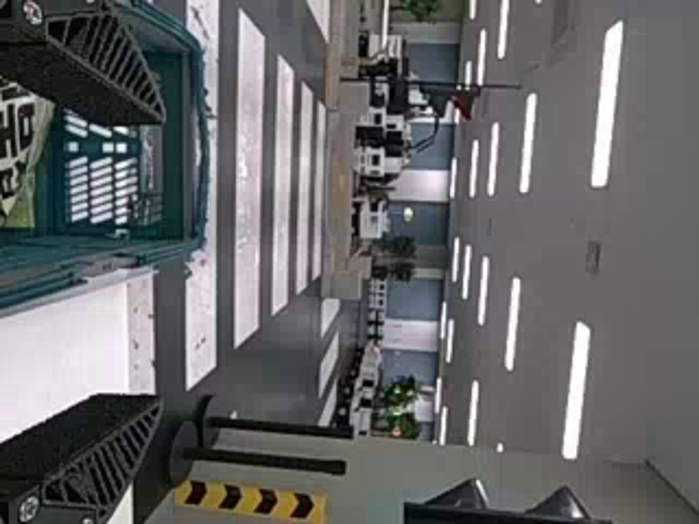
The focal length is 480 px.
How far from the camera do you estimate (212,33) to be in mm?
2565

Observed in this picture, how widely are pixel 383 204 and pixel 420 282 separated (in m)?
4.819

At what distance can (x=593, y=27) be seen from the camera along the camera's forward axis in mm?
4214

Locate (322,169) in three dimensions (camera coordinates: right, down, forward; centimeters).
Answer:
(-35.5, -120.6, 613.4)

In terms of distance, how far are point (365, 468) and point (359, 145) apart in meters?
7.121

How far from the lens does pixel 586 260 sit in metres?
4.014

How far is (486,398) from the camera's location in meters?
7.785

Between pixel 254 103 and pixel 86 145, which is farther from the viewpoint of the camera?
pixel 254 103

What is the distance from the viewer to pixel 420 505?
169.3 centimetres

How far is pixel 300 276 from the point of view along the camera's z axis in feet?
17.076

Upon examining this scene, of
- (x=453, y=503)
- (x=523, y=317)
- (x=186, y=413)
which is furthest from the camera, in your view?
(x=523, y=317)

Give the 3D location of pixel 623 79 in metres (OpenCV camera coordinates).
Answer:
(2.053, -1.371, 3.551)

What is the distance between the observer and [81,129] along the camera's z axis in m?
0.472

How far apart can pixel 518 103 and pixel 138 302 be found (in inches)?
247.62

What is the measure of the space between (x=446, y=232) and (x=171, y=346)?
1203.0 centimetres

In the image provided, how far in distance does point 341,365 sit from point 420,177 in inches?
252.14

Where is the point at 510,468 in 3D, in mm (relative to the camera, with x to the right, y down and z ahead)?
(955, 1231, 2831)

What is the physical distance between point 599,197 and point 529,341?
2285 millimetres

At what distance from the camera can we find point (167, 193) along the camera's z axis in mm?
464

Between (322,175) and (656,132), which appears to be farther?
(322,175)

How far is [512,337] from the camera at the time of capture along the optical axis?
633.4 centimetres

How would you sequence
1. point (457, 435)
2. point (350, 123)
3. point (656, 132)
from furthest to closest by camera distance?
point (457, 435) > point (350, 123) > point (656, 132)

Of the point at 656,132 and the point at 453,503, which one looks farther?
the point at 656,132
